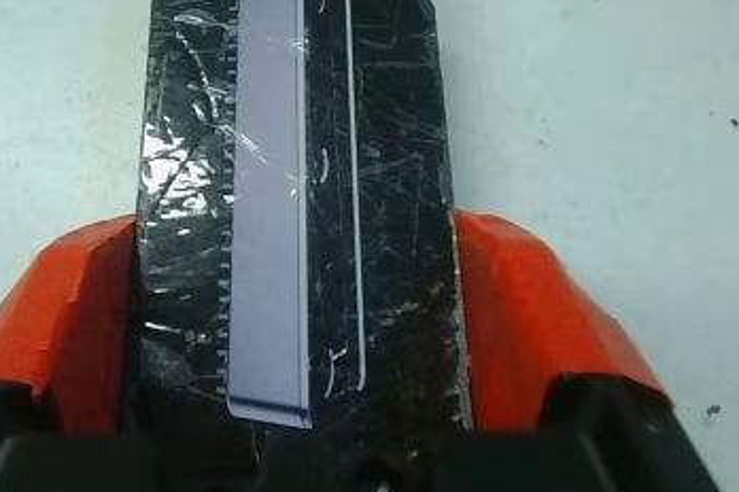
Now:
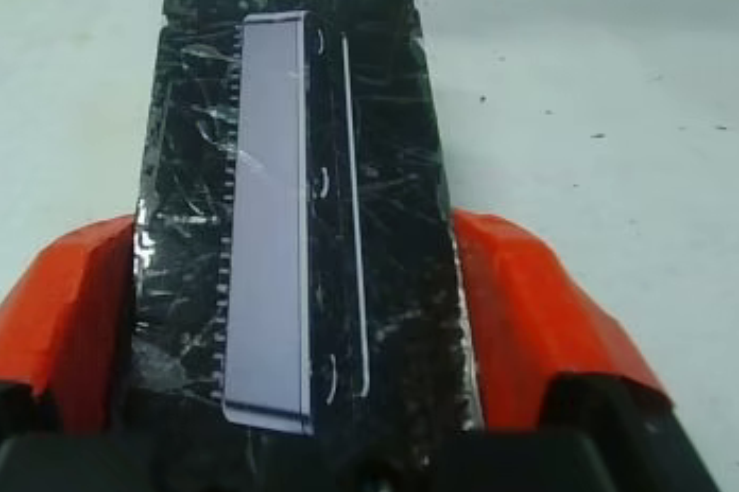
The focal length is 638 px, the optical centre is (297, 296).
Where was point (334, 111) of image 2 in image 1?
moved
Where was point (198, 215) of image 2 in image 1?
moved
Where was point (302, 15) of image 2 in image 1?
moved
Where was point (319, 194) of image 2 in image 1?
moved
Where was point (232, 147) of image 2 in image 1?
moved
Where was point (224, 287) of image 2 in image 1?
moved
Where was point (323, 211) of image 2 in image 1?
moved
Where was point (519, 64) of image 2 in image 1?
out of view
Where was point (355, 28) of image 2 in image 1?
moved
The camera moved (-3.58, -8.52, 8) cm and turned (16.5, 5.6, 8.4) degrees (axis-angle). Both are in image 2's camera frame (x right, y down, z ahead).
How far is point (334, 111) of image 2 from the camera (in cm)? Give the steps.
Same point in image 1: it moved, so can't triangulate
Estimated depth ≈ 13.5 cm
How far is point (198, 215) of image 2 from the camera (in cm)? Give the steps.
Same point in image 1: it moved, so can't triangulate
Estimated depth ≈ 12.1 cm
